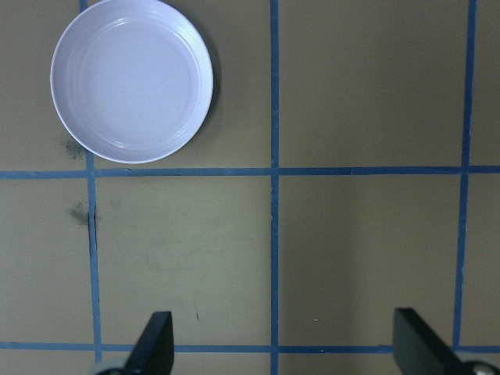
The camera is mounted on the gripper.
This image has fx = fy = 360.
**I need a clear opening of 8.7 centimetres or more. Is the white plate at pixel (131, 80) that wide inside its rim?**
Yes.

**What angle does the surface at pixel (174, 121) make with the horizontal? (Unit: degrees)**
4°.

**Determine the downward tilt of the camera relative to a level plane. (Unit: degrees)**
84°.

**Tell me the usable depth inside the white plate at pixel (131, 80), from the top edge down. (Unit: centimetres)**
2.2 centimetres.

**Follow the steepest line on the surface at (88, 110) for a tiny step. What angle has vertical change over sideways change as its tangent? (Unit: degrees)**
18°.

